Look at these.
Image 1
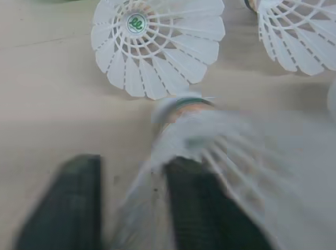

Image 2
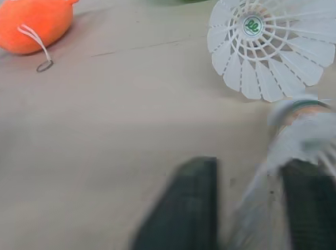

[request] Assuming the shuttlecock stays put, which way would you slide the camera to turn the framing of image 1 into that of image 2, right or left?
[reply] Left.
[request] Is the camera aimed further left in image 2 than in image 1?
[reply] Yes.
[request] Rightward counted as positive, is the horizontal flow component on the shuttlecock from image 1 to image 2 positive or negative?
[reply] Positive.
